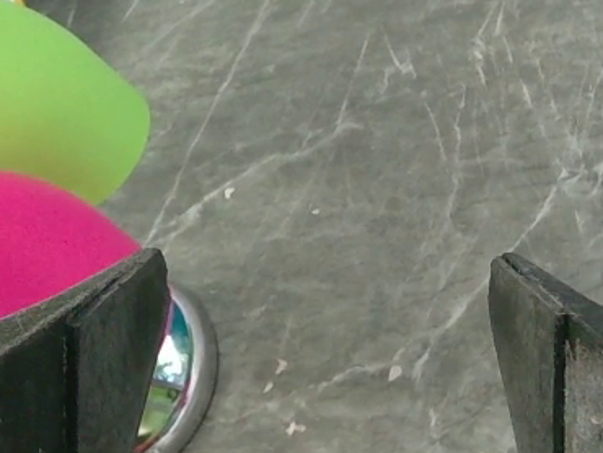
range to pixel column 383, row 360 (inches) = 16.5
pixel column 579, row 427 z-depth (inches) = 3.4
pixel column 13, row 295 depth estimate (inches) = 8.2
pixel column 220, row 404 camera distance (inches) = 17.5
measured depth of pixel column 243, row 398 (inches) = 17.3
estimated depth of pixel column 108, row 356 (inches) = 4.7
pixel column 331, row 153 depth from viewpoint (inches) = 19.6
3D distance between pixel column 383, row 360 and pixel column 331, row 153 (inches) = 6.5
